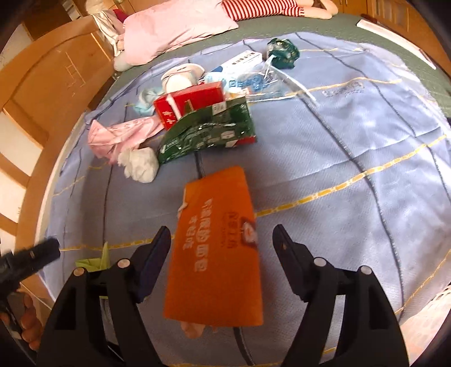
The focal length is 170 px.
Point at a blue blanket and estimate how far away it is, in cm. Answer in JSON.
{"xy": [352, 147], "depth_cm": 15.6}
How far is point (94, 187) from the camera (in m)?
0.255
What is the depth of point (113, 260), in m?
0.178
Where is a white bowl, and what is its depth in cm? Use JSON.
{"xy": [180, 76], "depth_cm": 25.6}
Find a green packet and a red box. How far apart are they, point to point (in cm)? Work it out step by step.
Green packet: at (208, 132), depth ≈ 18.6 cm
Red box: at (188, 102), depth ≈ 19.7 cm
Gap in the image plane ≈ 5.2 cm
Depth gap = 19.7 − 18.6 = 1.1 cm
Total distance = √(gap in the image plane² + depth gap²) = √(5.2² + 1.1²) = 5.3 cm
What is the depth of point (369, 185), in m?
0.132
